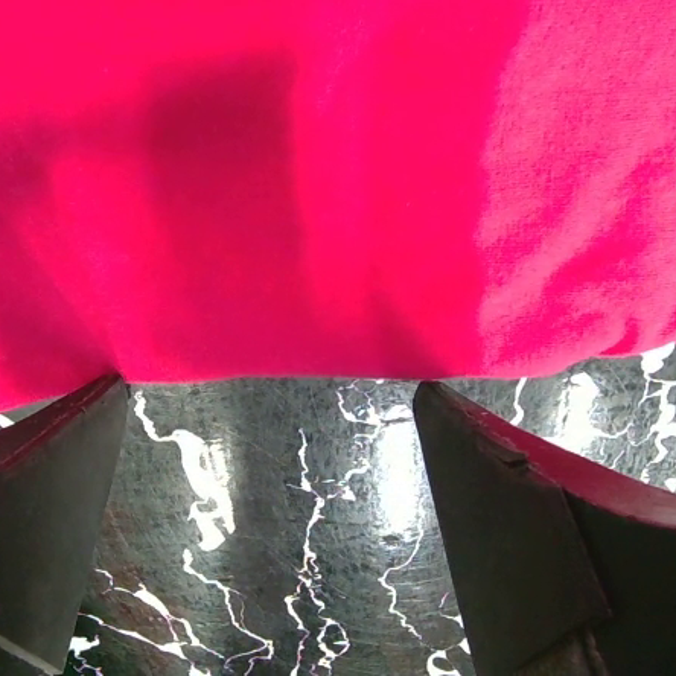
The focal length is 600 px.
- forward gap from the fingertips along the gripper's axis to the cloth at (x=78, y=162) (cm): 1.4
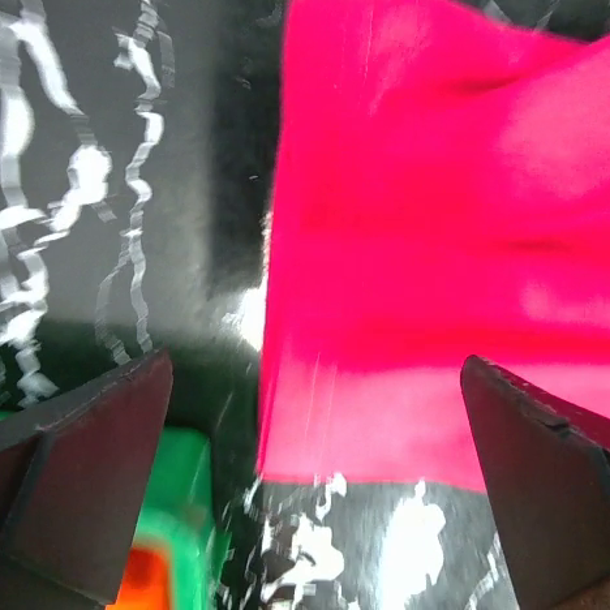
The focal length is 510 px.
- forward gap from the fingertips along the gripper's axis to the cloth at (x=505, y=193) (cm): 5.3
